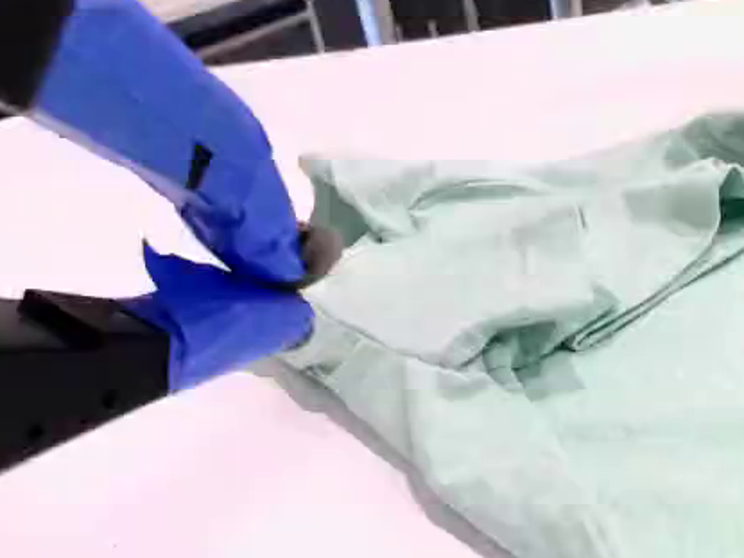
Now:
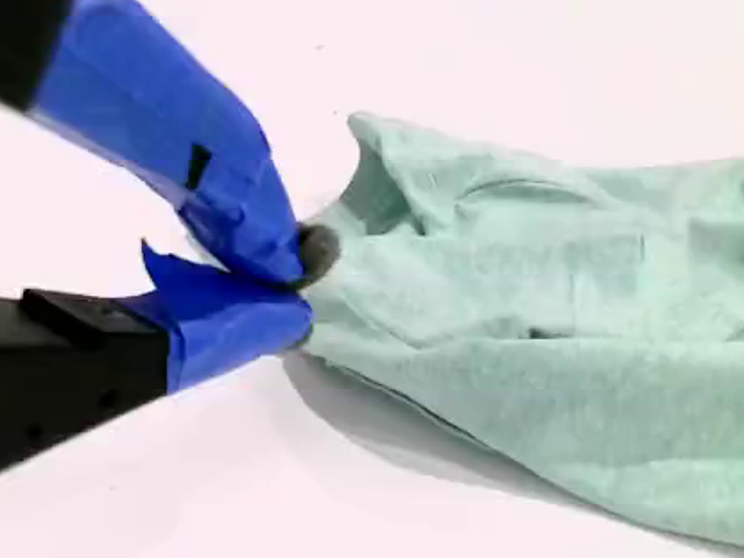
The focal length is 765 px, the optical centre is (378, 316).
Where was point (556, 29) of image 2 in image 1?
[473, 75]
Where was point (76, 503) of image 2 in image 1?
out of view
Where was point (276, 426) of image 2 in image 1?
[279, 451]
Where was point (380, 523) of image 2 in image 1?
[399, 516]
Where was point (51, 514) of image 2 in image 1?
out of view
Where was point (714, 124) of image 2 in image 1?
[636, 124]
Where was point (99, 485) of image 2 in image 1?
[111, 538]
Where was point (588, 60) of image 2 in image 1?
[508, 94]
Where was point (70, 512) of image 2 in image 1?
out of view
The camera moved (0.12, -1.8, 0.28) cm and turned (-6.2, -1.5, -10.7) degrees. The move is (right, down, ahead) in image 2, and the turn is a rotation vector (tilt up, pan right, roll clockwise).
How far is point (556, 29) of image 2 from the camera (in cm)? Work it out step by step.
Same point in image 1: (473, 75)
Lens distortion: too large to triangulate
Depth by eye ≈ 52.9 cm
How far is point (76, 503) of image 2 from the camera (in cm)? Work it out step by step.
Same point in image 1: out of view, so can't triangulate
Depth by eye ≈ 17.1 cm
